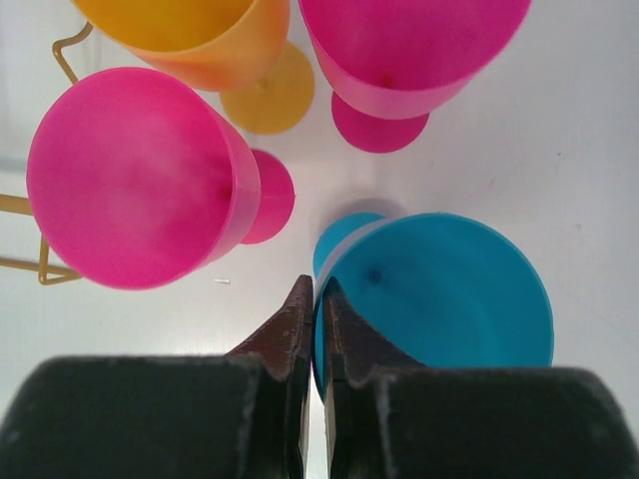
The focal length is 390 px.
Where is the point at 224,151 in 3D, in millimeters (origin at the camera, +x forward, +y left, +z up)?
(226, 57, 51)

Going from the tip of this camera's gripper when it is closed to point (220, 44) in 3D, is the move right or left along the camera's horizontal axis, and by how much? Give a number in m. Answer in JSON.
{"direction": "left", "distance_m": 0.036}

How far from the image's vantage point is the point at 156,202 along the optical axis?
0.713 feet

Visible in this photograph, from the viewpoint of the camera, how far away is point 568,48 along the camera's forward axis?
0.284 meters

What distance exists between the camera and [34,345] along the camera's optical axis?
333mm

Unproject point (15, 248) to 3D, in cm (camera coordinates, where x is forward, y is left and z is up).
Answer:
(32.9, 26.2, -0.8)

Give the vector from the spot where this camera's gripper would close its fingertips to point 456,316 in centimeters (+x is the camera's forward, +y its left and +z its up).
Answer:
(1.4, -5.8, -1.6)

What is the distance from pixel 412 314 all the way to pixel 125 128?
0.158 m

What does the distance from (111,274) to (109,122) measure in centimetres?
6.9

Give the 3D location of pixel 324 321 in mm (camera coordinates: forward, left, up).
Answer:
(99, -1, -21)

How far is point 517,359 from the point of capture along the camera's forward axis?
143 mm

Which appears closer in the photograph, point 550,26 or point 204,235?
point 204,235

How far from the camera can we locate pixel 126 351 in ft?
1.072

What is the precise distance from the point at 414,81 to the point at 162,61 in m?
0.145

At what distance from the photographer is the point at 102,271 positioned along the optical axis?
0.154m

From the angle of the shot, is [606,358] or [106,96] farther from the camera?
[606,358]

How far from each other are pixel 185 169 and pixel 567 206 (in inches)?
10.74

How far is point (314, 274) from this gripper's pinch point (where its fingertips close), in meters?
0.161

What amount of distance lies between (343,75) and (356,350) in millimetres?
100

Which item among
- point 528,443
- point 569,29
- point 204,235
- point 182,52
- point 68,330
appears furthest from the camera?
point 68,330

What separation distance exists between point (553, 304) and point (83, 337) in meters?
0.383

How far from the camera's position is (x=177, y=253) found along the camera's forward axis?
19.9 centimetres

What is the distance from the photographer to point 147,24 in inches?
7.24

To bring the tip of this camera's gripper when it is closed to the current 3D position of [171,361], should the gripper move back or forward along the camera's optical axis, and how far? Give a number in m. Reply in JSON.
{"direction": "back", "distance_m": 0.115}

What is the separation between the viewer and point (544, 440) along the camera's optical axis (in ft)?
0.098

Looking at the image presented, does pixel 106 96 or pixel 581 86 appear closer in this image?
pixel 106 96

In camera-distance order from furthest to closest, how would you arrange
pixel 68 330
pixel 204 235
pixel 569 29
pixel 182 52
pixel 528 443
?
pixel 68 330
pixel 569 29
pixel 204 235
pixel 182 52
pixel 528 443
